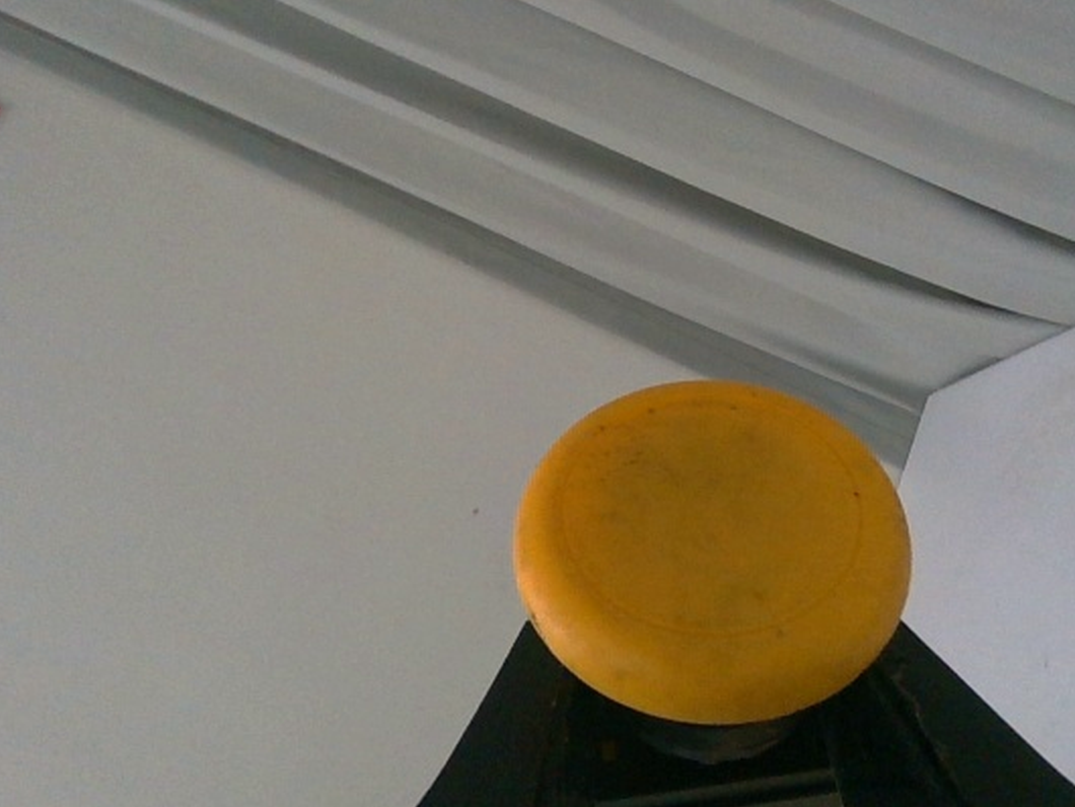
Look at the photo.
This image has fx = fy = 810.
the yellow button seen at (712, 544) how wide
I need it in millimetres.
33 millimetres
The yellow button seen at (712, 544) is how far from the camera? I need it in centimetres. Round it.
7 centimetres
